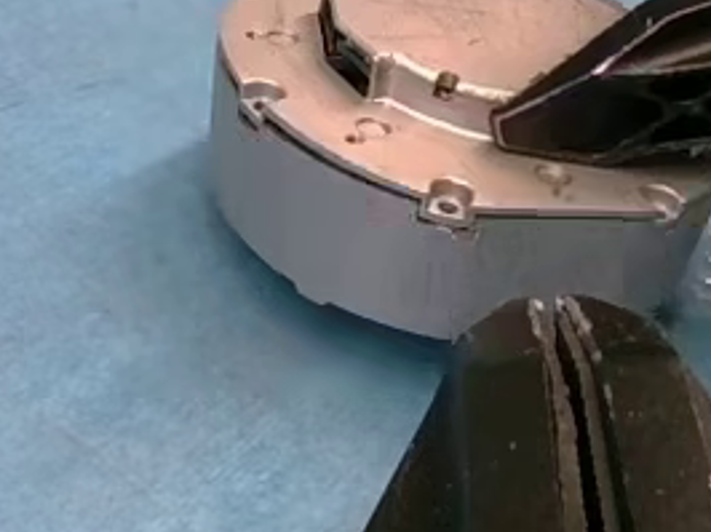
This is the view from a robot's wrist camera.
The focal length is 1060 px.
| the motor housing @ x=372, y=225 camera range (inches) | 6.0 |
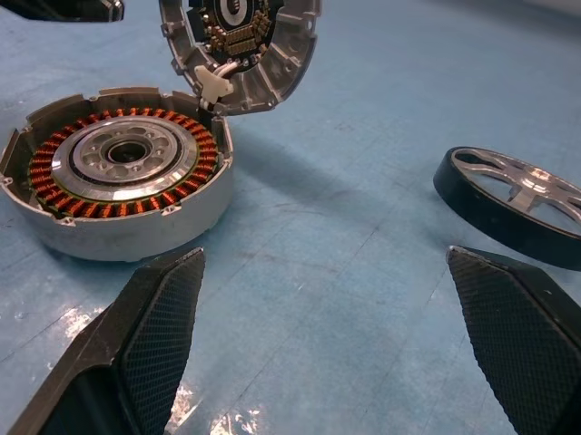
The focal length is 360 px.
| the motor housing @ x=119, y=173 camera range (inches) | 6.1 |
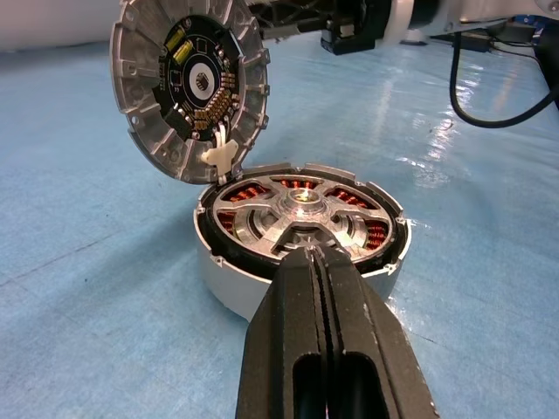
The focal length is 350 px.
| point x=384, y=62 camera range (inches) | 21.9 |
